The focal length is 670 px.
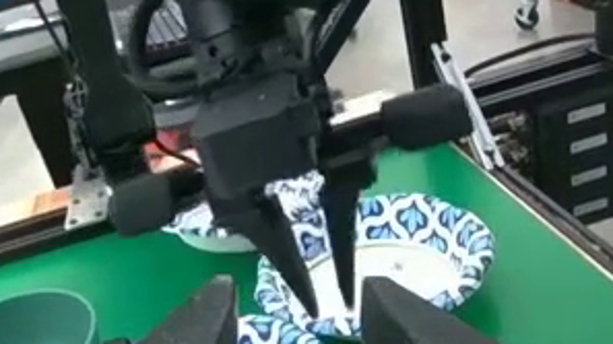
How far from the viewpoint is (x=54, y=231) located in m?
0.75

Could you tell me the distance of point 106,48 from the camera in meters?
0.64

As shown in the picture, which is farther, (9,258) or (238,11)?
(9,258)

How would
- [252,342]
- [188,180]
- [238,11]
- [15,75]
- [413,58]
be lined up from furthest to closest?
1. [15,75]
2. [413,58]
3. [252,342]
4. [188,180]
5. [238,11]

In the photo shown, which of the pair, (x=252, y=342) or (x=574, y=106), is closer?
(x=252, y=342)

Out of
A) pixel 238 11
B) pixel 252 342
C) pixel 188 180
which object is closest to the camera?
pixel 238 11

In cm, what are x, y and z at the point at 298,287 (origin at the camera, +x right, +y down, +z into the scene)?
(-0.6, 6.5, 37.7)

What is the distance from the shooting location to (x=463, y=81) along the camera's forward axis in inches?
29.68

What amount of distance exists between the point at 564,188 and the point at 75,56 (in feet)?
1.99

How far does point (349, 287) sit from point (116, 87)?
39.5 centimetres

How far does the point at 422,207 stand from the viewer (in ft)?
1.94

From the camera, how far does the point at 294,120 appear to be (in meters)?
0.28

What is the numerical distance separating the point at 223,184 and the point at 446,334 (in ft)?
0.71

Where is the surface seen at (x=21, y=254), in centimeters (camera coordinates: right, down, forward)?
(-32.7, 9.5, 73.6)

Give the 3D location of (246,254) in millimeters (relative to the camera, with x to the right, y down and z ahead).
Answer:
(-60, 81, 649)

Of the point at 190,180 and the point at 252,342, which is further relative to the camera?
the point at 252,342

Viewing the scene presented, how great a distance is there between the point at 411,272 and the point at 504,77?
40.6 cm

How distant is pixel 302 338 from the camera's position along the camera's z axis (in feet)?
1.50

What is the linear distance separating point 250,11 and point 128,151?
45.2 centimetres

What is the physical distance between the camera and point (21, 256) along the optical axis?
0.74 metres

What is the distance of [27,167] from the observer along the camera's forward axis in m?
3.46

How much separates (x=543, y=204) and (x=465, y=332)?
0.58 meters

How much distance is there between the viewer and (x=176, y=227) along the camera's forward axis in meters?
0.62
